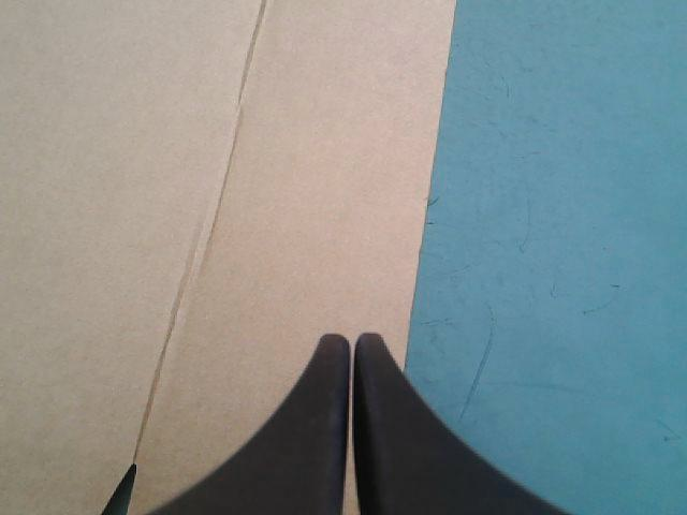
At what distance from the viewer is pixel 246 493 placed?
0.206 feet

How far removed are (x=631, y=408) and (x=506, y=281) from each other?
2.68 inches

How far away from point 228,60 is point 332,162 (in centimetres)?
7.9

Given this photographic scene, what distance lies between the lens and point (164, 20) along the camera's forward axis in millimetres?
280

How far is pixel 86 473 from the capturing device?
202 mm

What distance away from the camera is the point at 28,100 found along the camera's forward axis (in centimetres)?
26.5

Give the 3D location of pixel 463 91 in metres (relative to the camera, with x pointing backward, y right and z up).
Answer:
(-0.269, 0.061, 0.071)

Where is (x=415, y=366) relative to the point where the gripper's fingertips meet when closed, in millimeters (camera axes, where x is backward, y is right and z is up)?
(-98, 29, -23)

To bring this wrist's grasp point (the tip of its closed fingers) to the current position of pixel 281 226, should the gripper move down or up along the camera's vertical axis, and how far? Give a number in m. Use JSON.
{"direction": "up", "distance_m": 0.035}

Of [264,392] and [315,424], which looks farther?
[264,392]

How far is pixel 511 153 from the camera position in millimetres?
257

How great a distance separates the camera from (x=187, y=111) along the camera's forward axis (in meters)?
0.262

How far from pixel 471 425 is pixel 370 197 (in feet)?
0.345

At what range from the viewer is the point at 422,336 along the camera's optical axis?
225mm

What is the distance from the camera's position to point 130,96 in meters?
0.266

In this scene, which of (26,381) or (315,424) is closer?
(315,424)

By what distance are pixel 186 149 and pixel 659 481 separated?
0.242 meters

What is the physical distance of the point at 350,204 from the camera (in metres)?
0.243

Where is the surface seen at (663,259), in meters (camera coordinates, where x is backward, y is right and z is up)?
(-0.237, 0.142, -0.012)

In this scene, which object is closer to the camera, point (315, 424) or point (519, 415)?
point (315, 424)

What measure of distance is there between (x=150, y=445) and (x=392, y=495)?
17.1 centimetres

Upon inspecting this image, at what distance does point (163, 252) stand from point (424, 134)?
0.133 meters

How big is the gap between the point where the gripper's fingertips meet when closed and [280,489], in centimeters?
5.9

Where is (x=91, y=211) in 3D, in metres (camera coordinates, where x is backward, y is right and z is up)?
(-0.243, -0.114, 0.009)

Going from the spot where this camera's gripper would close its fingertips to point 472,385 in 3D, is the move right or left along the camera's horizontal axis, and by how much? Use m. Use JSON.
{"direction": "right", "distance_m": 0.052}
